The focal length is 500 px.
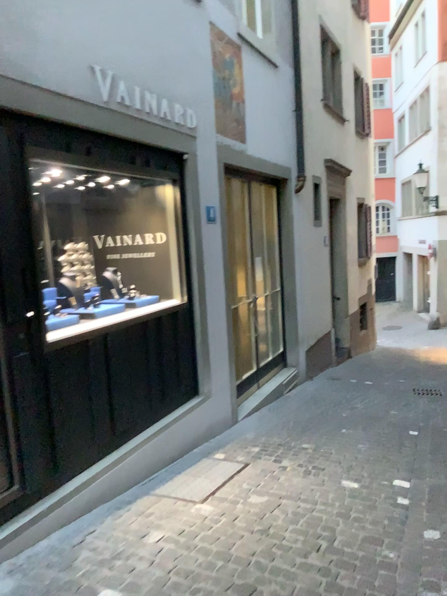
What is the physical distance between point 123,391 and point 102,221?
1.75 m

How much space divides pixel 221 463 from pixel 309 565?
1530 mm

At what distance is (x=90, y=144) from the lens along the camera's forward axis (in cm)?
317

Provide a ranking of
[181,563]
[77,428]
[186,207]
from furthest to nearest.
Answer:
[186,207] > [77,428] > [181,563]

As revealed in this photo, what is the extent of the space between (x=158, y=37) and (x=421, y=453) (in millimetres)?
3946

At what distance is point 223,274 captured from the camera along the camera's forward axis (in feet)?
15.6

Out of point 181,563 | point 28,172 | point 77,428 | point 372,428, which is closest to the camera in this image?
point 181,563

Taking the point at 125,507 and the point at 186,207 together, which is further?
the point at 186,207

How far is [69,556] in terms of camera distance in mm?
2479

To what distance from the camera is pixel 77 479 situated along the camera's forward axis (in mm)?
3004

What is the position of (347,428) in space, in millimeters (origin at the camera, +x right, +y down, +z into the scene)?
(1207, 1328, 4832)

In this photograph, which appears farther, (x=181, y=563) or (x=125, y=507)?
(x=125, y=507)

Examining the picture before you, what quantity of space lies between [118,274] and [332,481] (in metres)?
2.46

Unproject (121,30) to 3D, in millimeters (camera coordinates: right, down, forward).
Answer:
(-677, -1743, 3324)

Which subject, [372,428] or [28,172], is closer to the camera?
[28,172]

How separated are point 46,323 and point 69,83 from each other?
1.44 m

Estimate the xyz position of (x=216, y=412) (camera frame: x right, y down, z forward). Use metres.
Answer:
(-0.06, 1.13, 4.67)

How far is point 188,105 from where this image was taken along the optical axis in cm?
419

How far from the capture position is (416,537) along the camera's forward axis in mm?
2756

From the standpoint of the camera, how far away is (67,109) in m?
2.85

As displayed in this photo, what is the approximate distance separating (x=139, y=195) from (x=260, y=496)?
8.47 ft

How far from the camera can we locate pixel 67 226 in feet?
15.1

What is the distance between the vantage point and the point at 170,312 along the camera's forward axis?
159 inches
